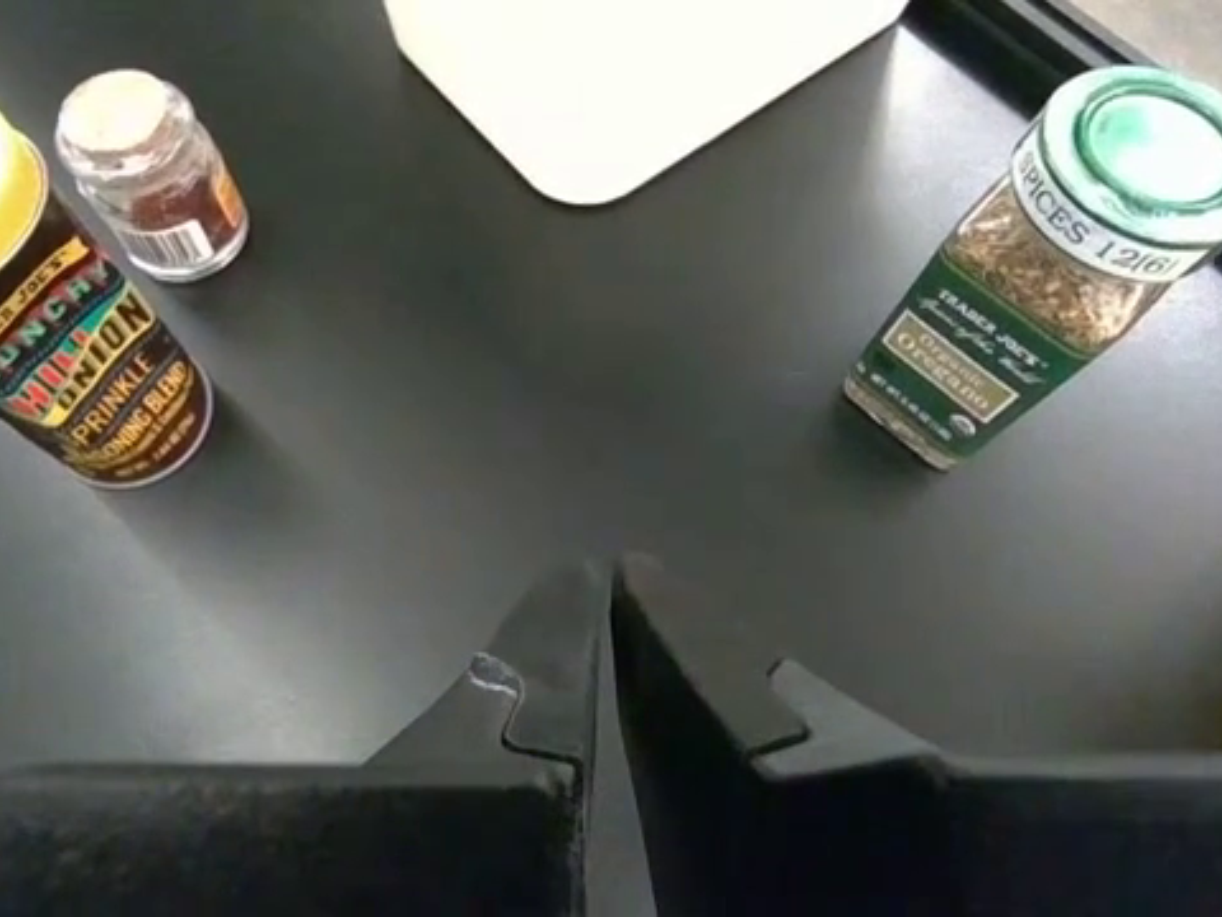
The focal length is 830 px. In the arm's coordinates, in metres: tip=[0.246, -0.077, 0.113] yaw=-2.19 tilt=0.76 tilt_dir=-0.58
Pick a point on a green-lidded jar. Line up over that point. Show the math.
Green-lidded jar: at (1139, 182)
Where the gripper would land: (596, 702)
Offset right in the picture ≈ 0.103 m
Offset up in the picture ≈ 0.083 m
Picture right, in the arm's axes = (cos(yaw), sin(yaw)) = (cos(-2.19), sin(-2.19)) = (-0.580, -0.814)
Picture up, in the arm's axes = (-sin(yaw), cos(yaw)) = (0.814, -0.580)
Move = offset right · picture right + offset up · picture up = 0.103 · (-0.580, -0.814) + 0.083 · (0.814, -0.580) = (0.008, -0.132) m
New position = tip + move = (0.246, -0.077) + (0.008, -0.132) = (0.254, -0.209) m
Distance to move = √(0.008² + (-0.132)²) = 0.132 m
Lined up before the move (within 0.02 m)? 0.132 ≥ 0.02, so no
